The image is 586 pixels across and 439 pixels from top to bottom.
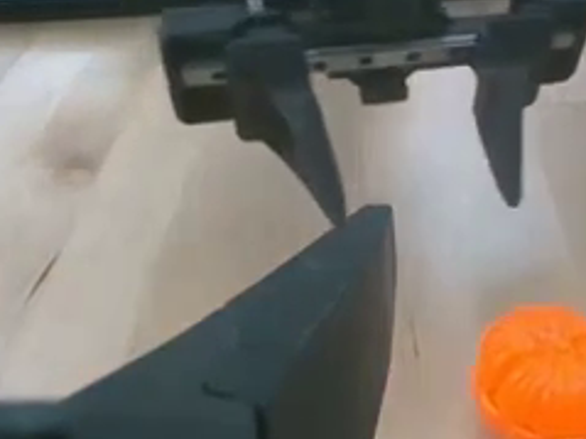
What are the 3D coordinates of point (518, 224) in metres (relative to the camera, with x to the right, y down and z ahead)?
(0.108, 0.003, 0.373)

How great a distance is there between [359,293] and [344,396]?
0.010m

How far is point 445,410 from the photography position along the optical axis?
0.298 m

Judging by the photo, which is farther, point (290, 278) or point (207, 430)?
point (290, 278)

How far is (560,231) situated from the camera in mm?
365

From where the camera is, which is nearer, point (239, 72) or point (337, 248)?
point (337, 248)

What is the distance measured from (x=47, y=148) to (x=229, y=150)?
10.4 centimetres

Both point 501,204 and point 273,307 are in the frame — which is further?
point 501,204

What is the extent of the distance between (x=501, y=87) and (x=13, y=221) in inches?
9.93

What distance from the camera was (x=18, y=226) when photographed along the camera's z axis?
1.410 ft

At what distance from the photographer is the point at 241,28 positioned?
31.3 cm

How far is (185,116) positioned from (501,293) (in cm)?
15.1

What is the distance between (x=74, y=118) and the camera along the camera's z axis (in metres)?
0.508

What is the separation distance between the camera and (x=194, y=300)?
0.368 metres

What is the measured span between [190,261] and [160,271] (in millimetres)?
13

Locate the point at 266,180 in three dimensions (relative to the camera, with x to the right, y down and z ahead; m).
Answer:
(-0.012, -0.021, 0.432)

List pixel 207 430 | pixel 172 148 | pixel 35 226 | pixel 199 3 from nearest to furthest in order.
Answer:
pixel 207 430, pixel 35 226, pixel 172 148, pixel 199 3

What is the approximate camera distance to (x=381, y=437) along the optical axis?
294mm

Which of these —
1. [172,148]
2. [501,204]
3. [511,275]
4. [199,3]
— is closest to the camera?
[511,275]

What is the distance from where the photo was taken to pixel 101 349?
1.158ft

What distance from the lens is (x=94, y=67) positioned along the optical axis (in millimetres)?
563

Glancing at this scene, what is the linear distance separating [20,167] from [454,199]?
239mm

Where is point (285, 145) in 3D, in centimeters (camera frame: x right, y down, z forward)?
(-0.2, -3.0, 33.2)
